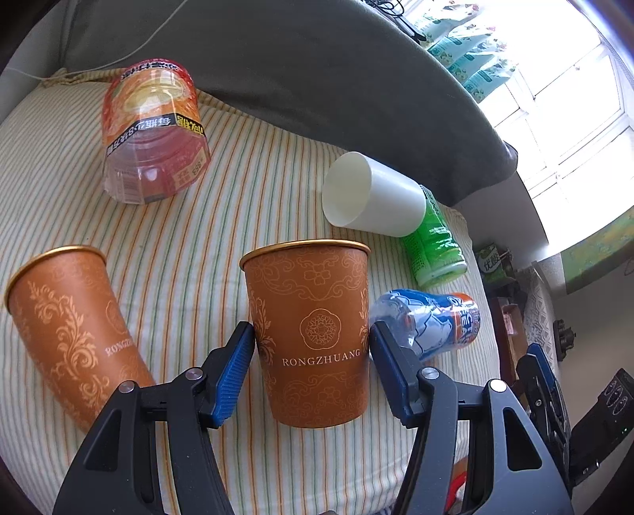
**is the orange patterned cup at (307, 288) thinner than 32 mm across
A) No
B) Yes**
A

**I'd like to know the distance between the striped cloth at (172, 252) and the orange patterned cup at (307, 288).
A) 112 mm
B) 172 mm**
A

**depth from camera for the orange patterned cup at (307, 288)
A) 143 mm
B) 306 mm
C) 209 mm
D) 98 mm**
D

